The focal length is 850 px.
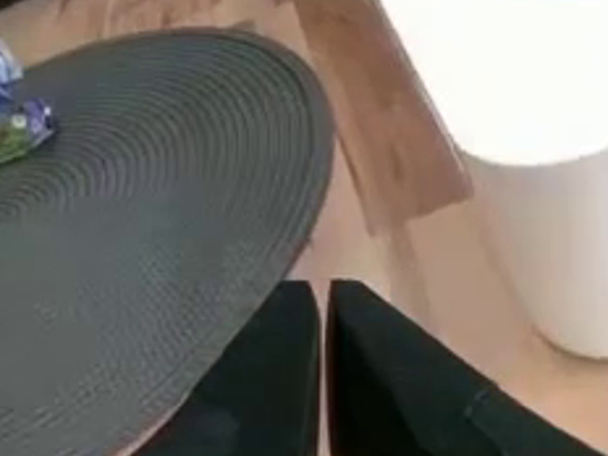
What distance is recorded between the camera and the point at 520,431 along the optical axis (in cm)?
6.9

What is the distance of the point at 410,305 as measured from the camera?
0.948 feet

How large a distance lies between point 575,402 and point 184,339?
5.37 inches

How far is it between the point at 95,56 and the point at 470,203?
320 mm

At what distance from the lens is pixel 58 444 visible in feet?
0.963

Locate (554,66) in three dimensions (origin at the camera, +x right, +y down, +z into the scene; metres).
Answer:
(0.094, -0.062, 0.329)

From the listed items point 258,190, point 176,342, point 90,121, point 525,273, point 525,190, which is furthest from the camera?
point 90,121

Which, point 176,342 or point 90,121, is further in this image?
point 90,121

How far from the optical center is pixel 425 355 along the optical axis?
0.274 ft

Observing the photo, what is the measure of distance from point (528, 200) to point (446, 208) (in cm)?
11.1

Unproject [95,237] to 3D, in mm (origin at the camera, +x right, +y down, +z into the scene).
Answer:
(-96, 4, 384)

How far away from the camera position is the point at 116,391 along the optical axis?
303 millimetres

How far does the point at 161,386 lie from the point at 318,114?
15.7 centimetres

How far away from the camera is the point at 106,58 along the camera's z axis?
538 millimetres

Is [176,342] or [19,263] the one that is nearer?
[176,342]

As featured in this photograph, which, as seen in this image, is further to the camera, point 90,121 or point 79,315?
point 90,121

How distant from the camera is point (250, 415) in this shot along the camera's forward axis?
0.070m

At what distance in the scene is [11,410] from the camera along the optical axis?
1.033 feet

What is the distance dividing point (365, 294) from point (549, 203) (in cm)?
11.6

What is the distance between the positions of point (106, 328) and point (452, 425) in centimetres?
27.9

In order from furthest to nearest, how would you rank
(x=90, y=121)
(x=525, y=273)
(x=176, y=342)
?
(x=90, y=121) > (x=176, y=342) > (x=525, y=273)

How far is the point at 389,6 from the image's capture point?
285 mm

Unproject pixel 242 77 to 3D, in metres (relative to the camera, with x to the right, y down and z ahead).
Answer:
(-0.034, -0.081, 0.452)
